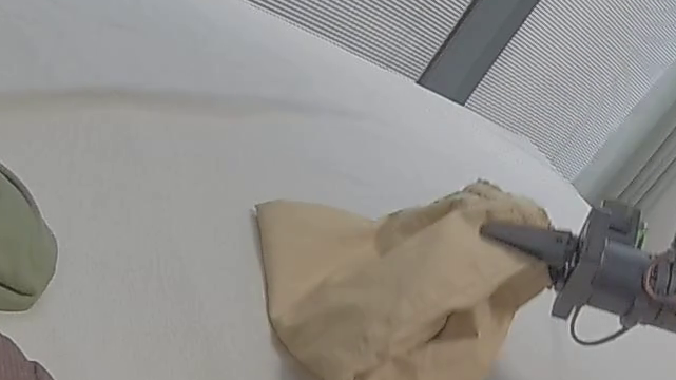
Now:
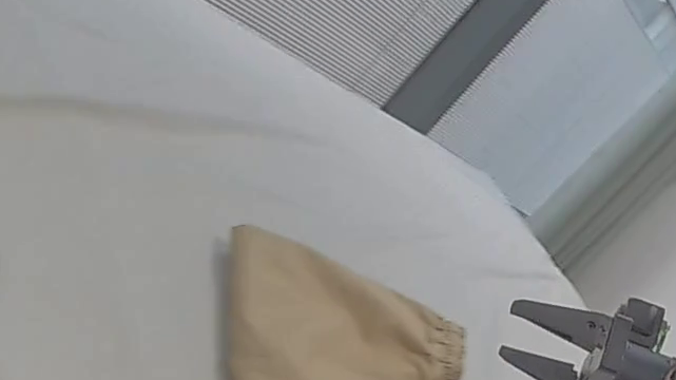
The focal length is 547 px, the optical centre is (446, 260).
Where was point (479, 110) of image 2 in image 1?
[513, 77]
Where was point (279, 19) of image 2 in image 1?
[304, 7]
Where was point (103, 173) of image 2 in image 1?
[152, 159]
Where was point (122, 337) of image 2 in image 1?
[186, 310]
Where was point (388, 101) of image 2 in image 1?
[422, 75]
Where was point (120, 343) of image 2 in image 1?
[185, 316]
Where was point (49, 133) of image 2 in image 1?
[94, 125]
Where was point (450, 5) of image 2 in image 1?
out of view
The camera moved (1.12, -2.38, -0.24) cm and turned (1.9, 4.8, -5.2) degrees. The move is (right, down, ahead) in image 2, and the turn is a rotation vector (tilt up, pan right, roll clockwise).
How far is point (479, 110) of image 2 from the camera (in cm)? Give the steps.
Same point in image 1: (513, 77)
Lens distortion: small
With the camera's turn undone = (513, 77) rotated by (-1.9, -4.8, 5.2) degrees = (482, 103)
Parallax in y = 103 - 110 = -7 px, too small to triangulate
Estimated depth: about 169.3 cm
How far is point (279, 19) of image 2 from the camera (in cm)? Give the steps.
Same point in image 1: (304, 7)
Lens distortion: too large to triangulate
Estimated depth: about 128.2 cm
